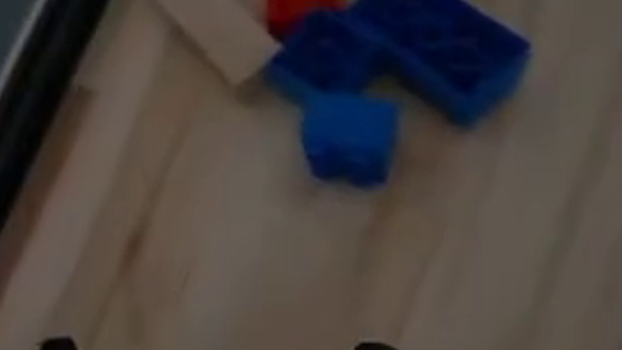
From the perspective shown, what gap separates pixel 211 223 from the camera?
1.005 feet

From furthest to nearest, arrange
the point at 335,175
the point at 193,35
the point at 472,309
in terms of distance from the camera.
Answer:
the point at 193,35
the point at 335,175
the point at 472,309

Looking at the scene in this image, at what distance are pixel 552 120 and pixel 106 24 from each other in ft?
0.66

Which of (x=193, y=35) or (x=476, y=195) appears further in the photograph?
(x=193, y=35)

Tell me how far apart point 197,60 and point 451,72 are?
0.11 m

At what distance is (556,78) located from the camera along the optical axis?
30.9 cm

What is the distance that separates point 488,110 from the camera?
302mm

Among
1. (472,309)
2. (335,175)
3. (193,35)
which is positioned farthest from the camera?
(193,35)

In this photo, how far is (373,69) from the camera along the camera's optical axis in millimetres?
307

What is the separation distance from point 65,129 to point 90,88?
0.91 inches

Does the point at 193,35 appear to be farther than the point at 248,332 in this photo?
Yes

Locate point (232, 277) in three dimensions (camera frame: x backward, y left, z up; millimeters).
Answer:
(-296, 32, -41)

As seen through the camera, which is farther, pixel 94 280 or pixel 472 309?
pixel 94 280

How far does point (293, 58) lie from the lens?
306 millimetres

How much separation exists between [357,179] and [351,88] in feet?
0.12

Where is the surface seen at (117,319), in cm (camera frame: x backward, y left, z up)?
(-29.5, 8.0, -5.9)

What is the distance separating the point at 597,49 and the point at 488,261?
0.306 feet

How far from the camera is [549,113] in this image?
0.30 m

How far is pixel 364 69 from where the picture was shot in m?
0.30

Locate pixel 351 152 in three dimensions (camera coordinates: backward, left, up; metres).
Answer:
(-0.279, -0.013, 0.008)

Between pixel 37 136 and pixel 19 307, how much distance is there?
0.08m

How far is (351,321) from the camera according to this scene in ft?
0.93

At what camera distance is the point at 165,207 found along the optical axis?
1.024ft
